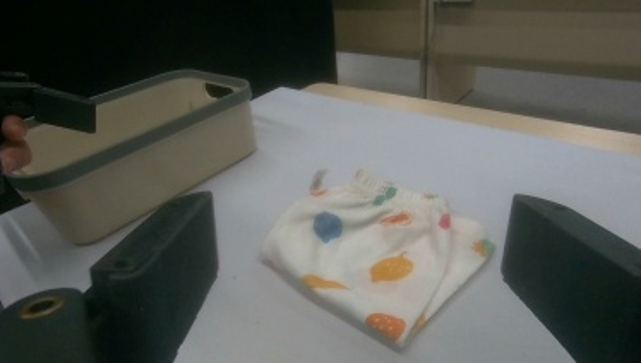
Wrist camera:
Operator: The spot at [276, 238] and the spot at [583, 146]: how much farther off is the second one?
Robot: 99 millimetres
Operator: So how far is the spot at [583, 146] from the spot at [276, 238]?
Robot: 360 millimetres
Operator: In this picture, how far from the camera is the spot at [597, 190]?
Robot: 347 millimetres
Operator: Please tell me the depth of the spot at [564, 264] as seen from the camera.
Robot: 75 millimetres
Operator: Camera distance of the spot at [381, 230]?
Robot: 322 millimetres
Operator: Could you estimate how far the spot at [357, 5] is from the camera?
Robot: 1904 millimetres
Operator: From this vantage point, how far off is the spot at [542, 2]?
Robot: 1398 millimetres
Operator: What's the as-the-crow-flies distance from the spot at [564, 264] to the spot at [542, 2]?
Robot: 1691 millimetres
